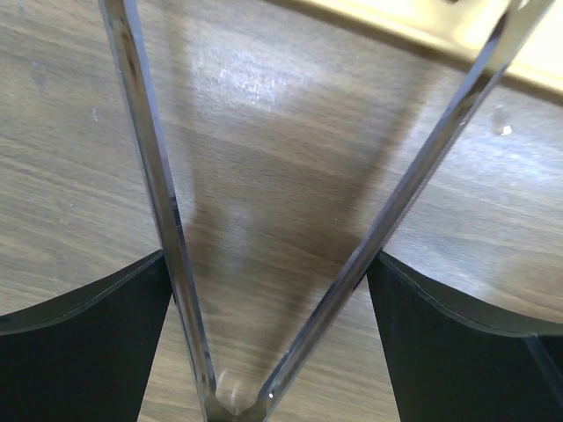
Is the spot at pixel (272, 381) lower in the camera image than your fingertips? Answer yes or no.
yes
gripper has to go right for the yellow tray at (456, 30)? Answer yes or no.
yes
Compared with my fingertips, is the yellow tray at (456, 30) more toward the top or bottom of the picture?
top
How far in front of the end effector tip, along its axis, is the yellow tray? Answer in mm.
57mm
